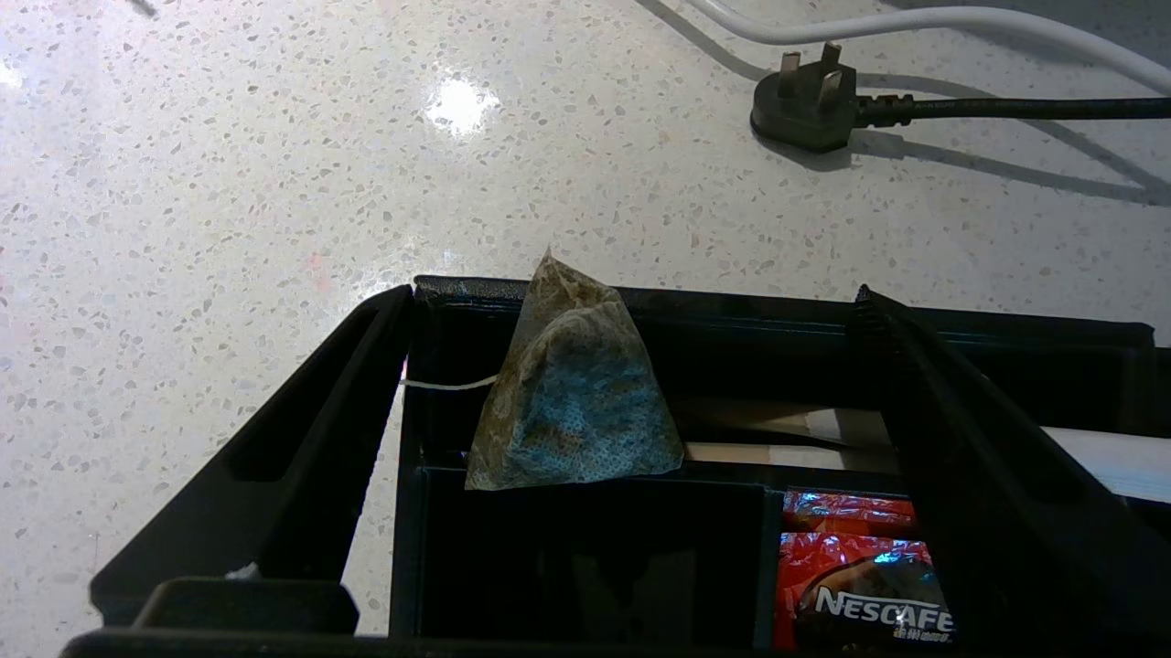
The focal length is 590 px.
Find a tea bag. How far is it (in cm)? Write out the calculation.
Position in the image: (574, 426)
Opposite edges: (501, 368), (677, 435)
Apparent size = sqrt((677 - 501)**2 + (435 - 368)**2) = 188 px
Actual size ~ 3.7 cm
Depth = focal length * actual size / apparent size = 590 * 3.7 / 188 = 11.6 cm
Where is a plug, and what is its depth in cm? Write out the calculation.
Position in the image: (807, 97)
Opposite edges: (758, 84), (857, 104)
Apparent size = sqrt((857 - 758)**2 + (104 - 84)**2) = 101 px
Actual size ~ 3.9 cm
Depth = focal length * actual size / apparent size = 590 * 3.9 / 101 = 22.8 cm
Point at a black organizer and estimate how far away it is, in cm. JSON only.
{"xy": [518, 558], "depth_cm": 12.7}
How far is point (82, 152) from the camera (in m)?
0.238
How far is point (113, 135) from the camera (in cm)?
24.1
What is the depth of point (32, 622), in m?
0.188
